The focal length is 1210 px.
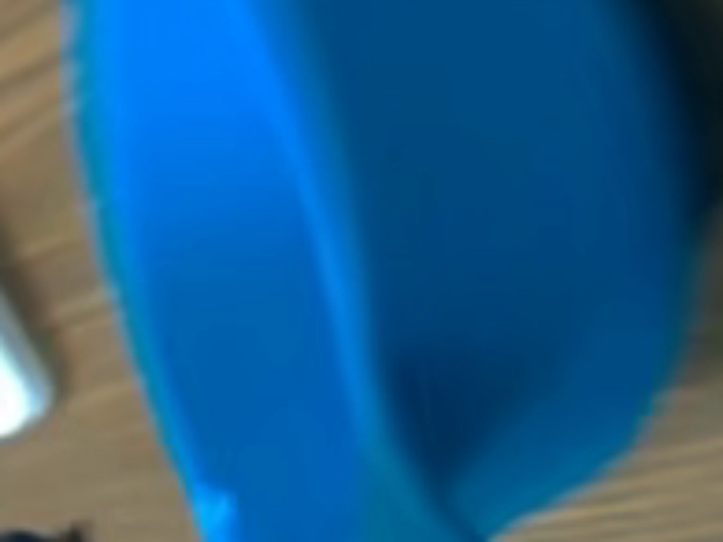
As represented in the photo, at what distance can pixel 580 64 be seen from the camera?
123 mm

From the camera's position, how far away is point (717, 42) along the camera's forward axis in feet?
0.474

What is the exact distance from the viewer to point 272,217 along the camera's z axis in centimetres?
16.2

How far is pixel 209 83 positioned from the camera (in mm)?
151

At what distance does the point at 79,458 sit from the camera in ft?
1.022

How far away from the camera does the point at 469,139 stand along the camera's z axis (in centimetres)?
11.3

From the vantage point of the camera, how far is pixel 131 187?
157 mm

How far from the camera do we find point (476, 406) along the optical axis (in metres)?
0.115

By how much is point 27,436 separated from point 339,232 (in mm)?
240

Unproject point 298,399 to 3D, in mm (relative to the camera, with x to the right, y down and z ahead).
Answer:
(-8, 16, 162)

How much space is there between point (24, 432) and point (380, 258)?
241mm

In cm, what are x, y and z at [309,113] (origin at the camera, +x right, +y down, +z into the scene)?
(-0.4, -1.4, 10.6)

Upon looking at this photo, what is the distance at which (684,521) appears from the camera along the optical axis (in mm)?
180

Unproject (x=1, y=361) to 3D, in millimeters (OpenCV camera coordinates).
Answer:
(-81, 20, 291)
